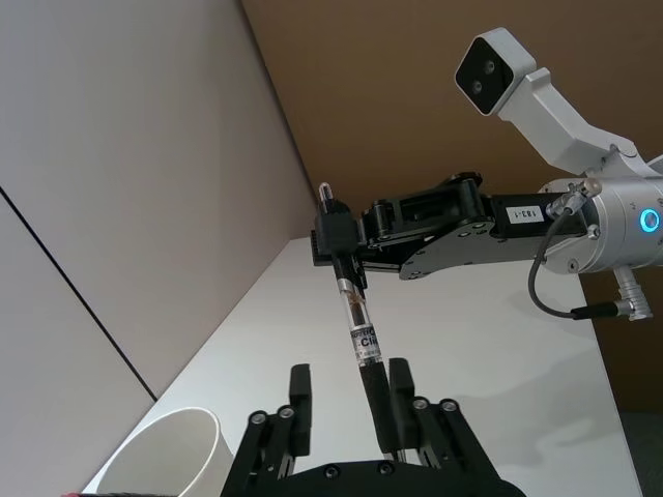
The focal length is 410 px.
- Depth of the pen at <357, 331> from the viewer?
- 186 millimeters
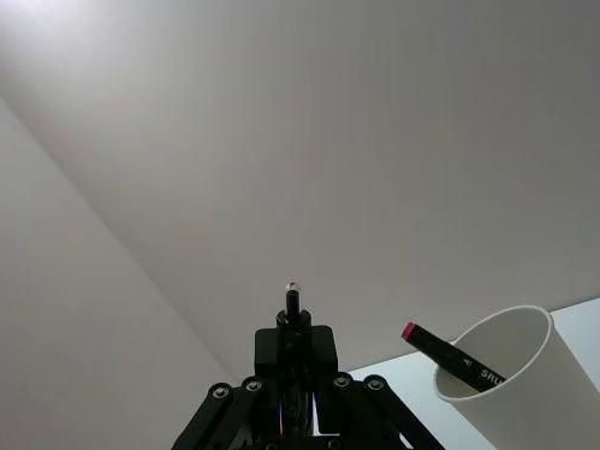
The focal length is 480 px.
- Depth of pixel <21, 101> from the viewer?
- 998 millimeters
